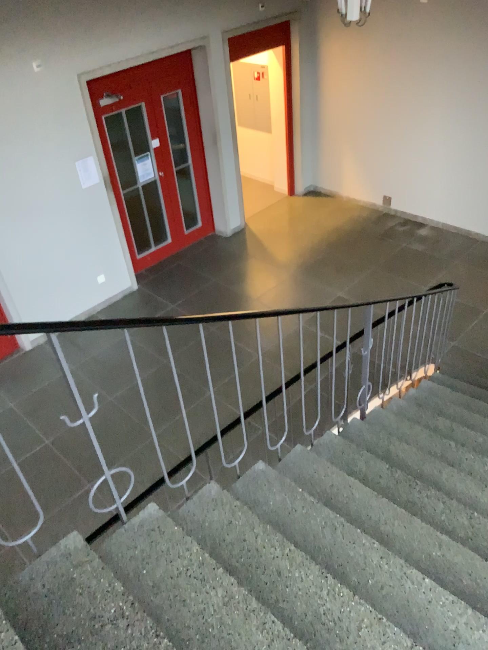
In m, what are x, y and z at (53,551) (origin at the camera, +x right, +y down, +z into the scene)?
(-0.63, 0.78, 1.82)

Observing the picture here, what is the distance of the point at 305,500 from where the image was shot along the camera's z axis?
2.40m

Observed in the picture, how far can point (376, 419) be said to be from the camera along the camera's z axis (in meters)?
3.58

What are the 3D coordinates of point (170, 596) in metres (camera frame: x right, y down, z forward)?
(-0.24, 0.92, 1.79)

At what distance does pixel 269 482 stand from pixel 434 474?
105 cm

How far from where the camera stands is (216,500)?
7.55 ft

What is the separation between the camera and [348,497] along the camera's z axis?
8.30ft

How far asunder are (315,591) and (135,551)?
0.66 metres

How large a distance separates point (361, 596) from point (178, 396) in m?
1.02

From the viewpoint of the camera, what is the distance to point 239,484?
8.14 feet

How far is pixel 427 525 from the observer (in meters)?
2.48

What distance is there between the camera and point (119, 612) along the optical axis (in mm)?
1612

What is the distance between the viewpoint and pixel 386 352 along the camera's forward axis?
3574mm

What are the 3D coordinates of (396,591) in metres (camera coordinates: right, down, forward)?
(0.58, 1.03, 2.04)

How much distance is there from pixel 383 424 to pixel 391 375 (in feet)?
1.30

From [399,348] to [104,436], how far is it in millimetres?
2360

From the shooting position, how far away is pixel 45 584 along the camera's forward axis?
169cm
